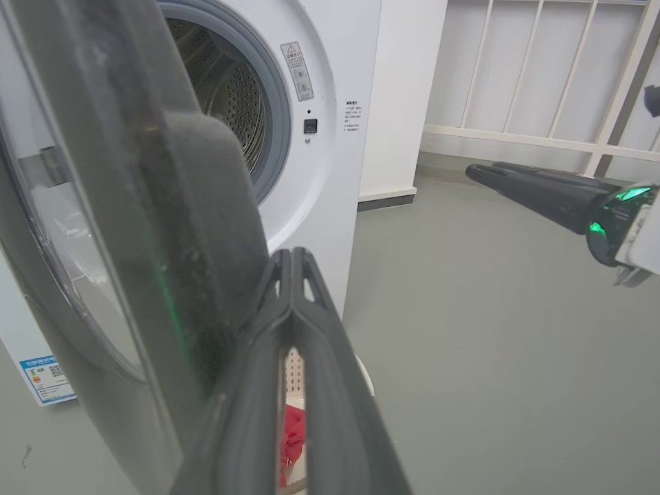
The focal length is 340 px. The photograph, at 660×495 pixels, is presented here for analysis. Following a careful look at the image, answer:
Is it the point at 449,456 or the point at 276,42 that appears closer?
the point at 276,42

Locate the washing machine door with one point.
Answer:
(185, 206)

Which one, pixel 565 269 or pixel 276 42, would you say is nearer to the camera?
pixel 276 42

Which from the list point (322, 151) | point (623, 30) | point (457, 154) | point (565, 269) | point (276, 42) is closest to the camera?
point (276, 42)

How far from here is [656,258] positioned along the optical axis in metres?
0.168

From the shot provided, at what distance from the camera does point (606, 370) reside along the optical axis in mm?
773

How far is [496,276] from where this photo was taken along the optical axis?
1068 mm

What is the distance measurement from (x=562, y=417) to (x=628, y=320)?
43.3 cm

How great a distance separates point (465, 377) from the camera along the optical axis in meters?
0.740

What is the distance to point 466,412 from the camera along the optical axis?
66.8cm

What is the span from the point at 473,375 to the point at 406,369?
0.456 ft

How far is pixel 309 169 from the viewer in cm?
57.0

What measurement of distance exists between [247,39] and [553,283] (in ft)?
3.472

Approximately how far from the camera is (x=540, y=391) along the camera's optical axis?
0.719 m

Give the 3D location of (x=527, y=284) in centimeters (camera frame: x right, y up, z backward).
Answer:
(57.6, -10.7, -103.8)

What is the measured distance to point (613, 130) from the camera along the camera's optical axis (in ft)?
5.167

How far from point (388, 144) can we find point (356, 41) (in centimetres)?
86.9

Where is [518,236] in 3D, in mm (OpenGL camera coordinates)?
(697, 43, -1315)
